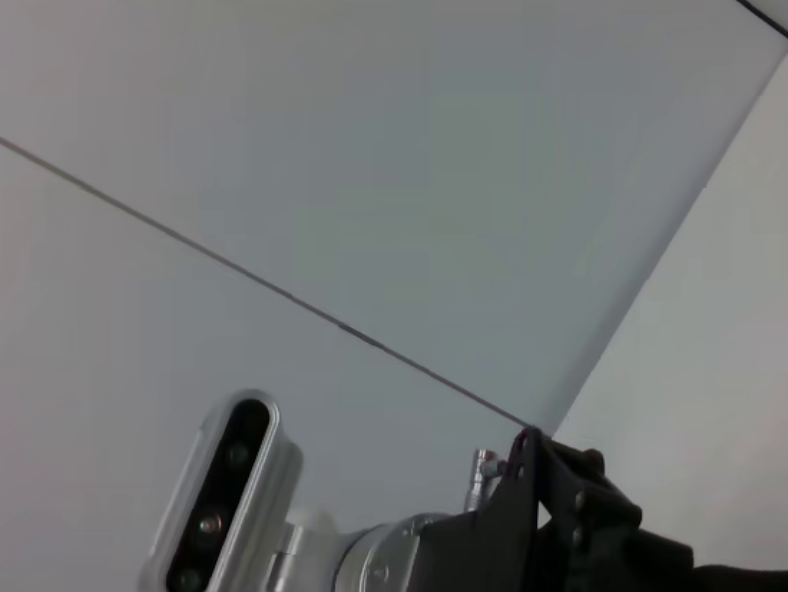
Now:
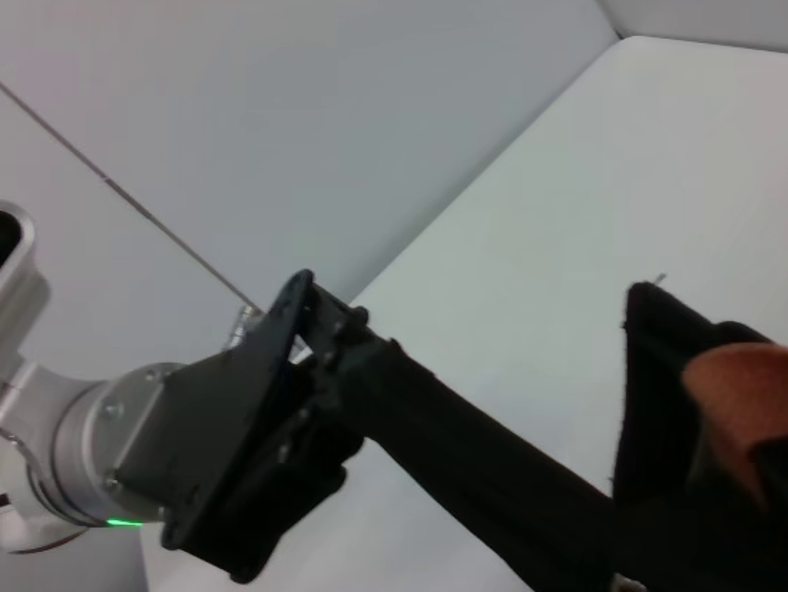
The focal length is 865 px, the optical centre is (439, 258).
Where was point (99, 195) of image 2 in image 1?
[332, 339]
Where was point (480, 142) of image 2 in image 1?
[674, 190]
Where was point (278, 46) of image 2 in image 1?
[454, 160]
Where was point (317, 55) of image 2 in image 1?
[491, 156]
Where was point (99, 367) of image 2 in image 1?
[369, 497]
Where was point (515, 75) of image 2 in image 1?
[691, 114]
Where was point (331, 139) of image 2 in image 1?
[525, 230]
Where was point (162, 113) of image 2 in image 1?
[368, 251]
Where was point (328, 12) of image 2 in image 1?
[491, 114]
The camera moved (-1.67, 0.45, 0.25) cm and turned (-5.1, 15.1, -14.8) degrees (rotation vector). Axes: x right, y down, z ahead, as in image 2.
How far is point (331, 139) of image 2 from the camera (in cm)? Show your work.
In image 1: (525, 230)
Lens distortion: small
With the camera's turn undone = (525, 230) rotated by (5.1, -15.1, 14.8) degrees = (312, 146)
Shift in x = 312 - 331 = -19 px
Pixels from centre = 312 - 439 = -127 px
Depth = (focal length * move right - pixels from centre * move ahead) / shift = (865 * (-1.67) - (-127) * 0.25) / (-19) = (-1444.55 - (-31.75)) / (-19) = -1412.8 / (-19) = 74.4 cm
